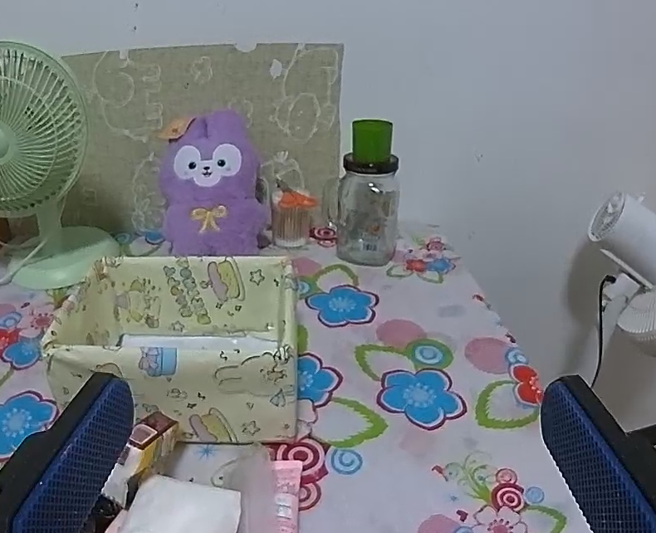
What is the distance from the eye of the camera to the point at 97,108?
69.6 centimetres

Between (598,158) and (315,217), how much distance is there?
512 millimetres

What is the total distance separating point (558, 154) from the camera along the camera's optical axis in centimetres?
79.6

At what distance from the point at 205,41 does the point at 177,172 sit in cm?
19.8

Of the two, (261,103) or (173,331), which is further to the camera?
(261,103)

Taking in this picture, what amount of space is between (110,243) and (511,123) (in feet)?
2.13

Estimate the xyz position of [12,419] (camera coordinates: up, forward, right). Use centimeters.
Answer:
(-14.7, 39.8, -29.5)

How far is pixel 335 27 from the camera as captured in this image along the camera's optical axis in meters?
0.68

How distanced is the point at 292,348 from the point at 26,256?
503 mm

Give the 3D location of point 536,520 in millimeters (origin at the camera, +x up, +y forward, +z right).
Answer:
(-191, 325, 153)

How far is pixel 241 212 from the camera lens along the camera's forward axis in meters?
0.67

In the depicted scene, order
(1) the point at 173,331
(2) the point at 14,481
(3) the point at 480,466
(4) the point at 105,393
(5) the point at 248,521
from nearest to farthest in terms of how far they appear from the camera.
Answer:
1. (2) the point at 14,481
2. (4) the point at 105,393
3. (5) the point at 248,521
4. (3) the point at 480,466
5. (1) the point at 173,331

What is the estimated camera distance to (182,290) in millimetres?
493

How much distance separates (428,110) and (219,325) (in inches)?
18.18

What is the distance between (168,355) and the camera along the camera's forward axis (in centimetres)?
35.1

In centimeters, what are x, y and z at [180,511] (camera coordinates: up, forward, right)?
(-15.9, 29.4, -9.5)

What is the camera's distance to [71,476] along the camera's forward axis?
0.262ft

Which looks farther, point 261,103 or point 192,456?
point 261,103

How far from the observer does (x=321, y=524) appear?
0.33m

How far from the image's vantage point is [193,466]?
0.38 meters

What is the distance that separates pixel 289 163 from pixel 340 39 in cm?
20.3

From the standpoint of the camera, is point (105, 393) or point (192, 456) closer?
point (105, 393)

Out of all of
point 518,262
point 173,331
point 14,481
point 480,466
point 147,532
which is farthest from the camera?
point 518,262
